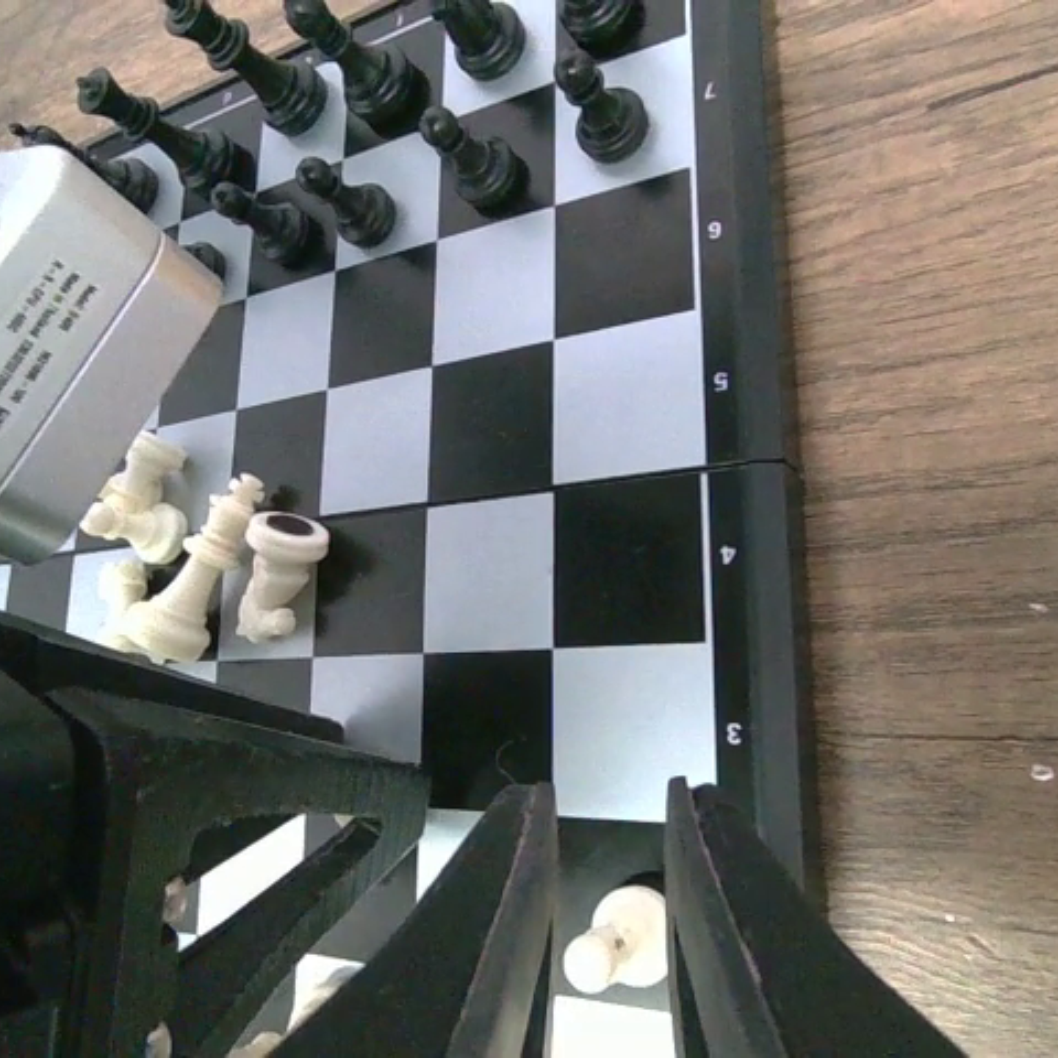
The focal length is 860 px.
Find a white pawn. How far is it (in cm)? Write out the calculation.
Pixel: (287, 541)
Endpoints: (261, 642), (293, 516)
Size in the image = √((293 - 261)² + (642 - 516)²) = 130 px
Physical size ≈ 3.1 cm
Depth = focal length · physical size / size in the image = 860 · 3.1 / 130 = 20.5 cm
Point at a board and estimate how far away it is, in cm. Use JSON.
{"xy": [527, 408], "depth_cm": 18.2}
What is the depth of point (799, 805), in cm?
14.5
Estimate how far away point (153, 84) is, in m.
0.302
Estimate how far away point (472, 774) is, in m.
0.172
